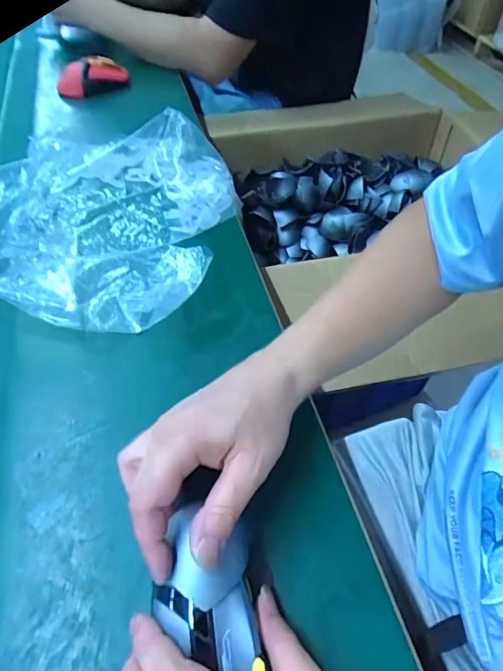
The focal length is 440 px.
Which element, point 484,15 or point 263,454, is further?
point 484,15

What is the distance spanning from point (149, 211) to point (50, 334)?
0.219 metres

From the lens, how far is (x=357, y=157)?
85.2cm

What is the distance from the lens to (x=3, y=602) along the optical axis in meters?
0.284

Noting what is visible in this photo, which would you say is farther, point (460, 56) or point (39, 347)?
point (460, 56)

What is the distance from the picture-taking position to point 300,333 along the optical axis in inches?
13.00

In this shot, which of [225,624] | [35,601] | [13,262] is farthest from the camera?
[13,262]

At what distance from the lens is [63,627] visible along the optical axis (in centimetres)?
27.5

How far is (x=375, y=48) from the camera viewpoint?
236.6cm

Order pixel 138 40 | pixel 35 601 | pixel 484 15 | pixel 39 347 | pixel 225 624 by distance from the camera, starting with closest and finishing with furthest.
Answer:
pixel 225 624
pixel 35 601
pixel 39 347
pixel 138 40
pixel 484 15

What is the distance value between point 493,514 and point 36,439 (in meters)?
0.345

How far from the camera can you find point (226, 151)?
875 mm

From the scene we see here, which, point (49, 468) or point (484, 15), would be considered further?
point (484, 15)

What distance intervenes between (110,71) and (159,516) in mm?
853

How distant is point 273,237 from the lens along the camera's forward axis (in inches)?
32.19

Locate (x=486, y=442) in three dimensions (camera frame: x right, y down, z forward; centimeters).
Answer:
(17.4, 8.0, 32.5)

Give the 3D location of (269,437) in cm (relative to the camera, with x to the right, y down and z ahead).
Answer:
(1.2, 6.6, 28.4)

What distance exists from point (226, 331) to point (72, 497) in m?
0.193

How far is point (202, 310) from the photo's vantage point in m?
0.433

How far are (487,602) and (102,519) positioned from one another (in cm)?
26.9

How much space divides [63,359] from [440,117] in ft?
2.630

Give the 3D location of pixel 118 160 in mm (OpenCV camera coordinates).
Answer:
(-184, -244, 608)

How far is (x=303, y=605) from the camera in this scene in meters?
0.285
